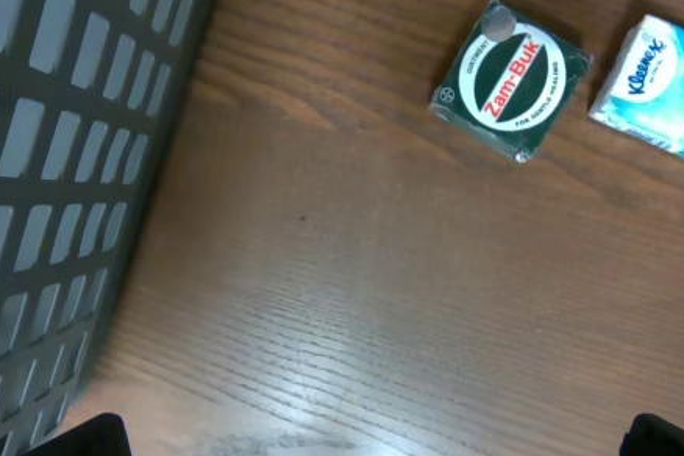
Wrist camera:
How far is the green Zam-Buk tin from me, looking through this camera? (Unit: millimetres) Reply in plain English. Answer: From the lens, the green Zam-Buk tin is about 263 mm away.
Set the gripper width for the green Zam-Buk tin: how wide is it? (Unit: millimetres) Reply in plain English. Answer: A gripper closing on the green Zam-Buk tin needs an opening of about 60 mm.
